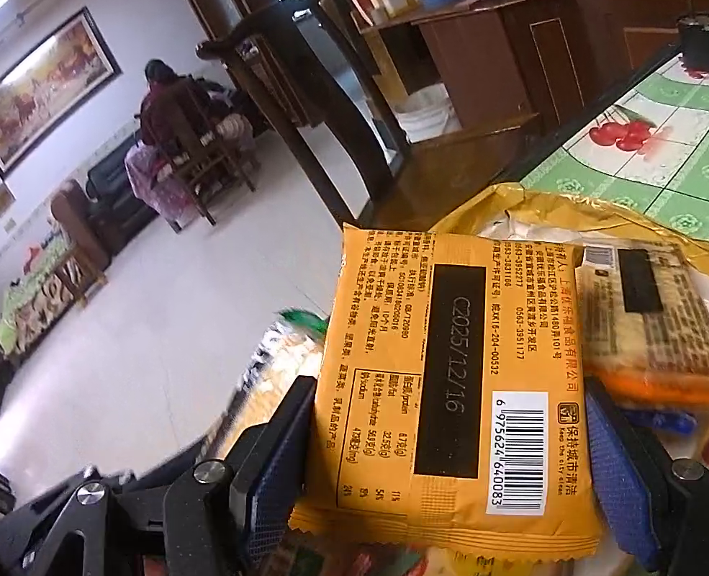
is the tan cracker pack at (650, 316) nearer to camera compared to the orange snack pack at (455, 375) No
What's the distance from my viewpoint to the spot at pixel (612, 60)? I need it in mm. Approx. 1034 millimetres
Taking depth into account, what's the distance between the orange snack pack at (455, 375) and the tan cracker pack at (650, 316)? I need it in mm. Approx. 82 millimetres
